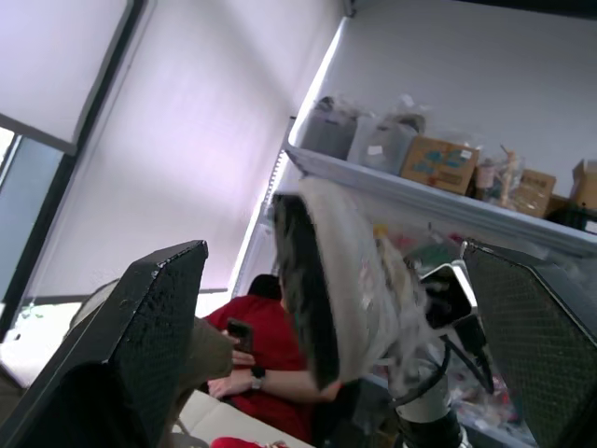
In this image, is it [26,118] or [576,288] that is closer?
[576,288]

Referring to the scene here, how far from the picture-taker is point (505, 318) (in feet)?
0.283

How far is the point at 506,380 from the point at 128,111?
126.5cm

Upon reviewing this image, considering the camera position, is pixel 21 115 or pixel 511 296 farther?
pixel 21 115

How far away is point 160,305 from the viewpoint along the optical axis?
0.243ft

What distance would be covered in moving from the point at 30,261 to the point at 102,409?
1.156 meters

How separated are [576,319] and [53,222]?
3.967ft

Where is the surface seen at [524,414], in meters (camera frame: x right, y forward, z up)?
(0.048, 0.080, -0.042)

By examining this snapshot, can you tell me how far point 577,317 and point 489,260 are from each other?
0.027m

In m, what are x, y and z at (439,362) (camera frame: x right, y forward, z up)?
(0.125, 0.334, -0.127)

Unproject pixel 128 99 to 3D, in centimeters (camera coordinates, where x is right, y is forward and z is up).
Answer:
(-53.8, 112.6, 38.2)

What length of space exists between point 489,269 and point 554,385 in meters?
0.028

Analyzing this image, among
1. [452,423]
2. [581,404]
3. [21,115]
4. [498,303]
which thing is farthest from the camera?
[21,115]

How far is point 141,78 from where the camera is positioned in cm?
114.5

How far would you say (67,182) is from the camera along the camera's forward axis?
1029 millimetres

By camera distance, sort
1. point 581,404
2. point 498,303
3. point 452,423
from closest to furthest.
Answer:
point 581,404, point 498,303, point 452,423

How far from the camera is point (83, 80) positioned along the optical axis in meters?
0.984

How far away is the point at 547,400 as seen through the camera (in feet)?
0.230

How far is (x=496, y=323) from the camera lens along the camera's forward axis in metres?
0.092

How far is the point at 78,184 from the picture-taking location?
1064mm

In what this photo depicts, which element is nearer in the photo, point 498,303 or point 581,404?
point 581,404

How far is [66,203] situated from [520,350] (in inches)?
47.85

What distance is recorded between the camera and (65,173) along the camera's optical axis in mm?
1022
